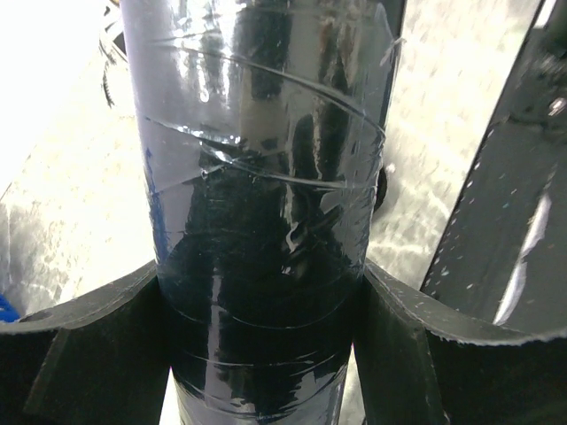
In terms of distance to the camera, between the spot at (343, 73) and the spot at (396, 134) the larger belongs to the spot at (396, 134).
In terms of distance to the camera, between the spot at (15, 123) and the dark tube at pixel (257, 177) the larger belongs to the spot at (15, 123).
In terms of distance to the camera, between the spot at (334, 278) and the spot at (174, 81) the larger belongs to the spot at (334, 278).
In terms of distance to the camera, between the spot at (345, 166) and the spot at (368, 340) the larger belongs to the spot at (345, 166).
